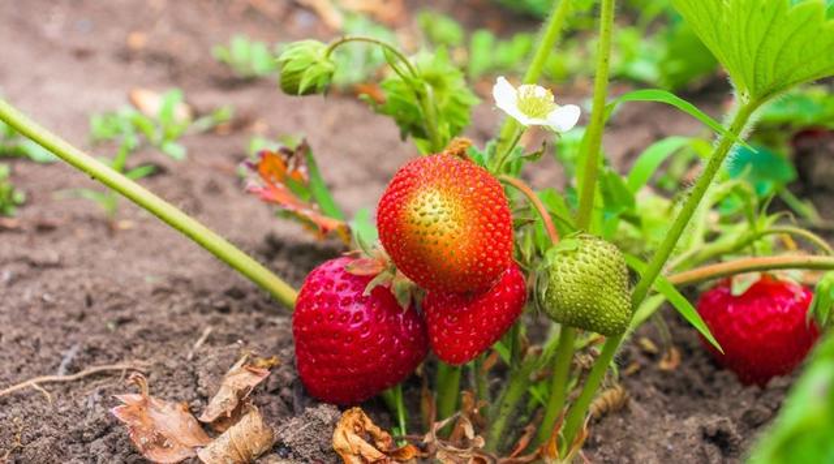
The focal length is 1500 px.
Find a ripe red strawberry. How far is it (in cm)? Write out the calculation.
Location: (353, 336)
Edge pixels: (306, 278), (394, 385)
Apparent size = sqrt((394 - 306)^2 + (385 - 278)^2) = 139 px
Real size: about 3.5 cm
Distance from the camera = focal length * real size / apparent size = 1500 * 3.5 / 139 = 37.8 cm
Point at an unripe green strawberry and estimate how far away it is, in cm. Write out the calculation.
Location: (587, 286)
Edge pixels: (562, 240), (614, 334)
Apparent size = sqrt((614 - 562)^2 + (334 - 240)^2) = 107 px
Real size: about 2.5 cm
Distance from the camera = focal length * real size / apparent size = 1500 * 2.5 / 107 = 35.0 cm
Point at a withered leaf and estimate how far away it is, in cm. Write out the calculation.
Location: (292, 189)
Edge pixels: (258, 153), (345, 241)
Apparent size = sqrt((345 - 258)^2 + (241 - 153)^2) = 124 px
Real size: about 3.6 cm
Distance from the camera = focal length * real size / apparent size = 1500 * 3.6 / 124 = 43.5 cm
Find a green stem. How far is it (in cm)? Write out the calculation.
Location: (658, 266)
Edge pixels: (564, 441), (749, 102)
Apparent size = sqrt((749 - 564)^2 + (441 - 102)^2) = 386 px
Real size: about 9.2 cm
Distance from the camera = focal length * real size / apparent size = 1500 * 9.2 / 386 = 35.8 cm
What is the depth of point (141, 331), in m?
0.429
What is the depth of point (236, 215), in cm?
54.4
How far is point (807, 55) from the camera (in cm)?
33.1
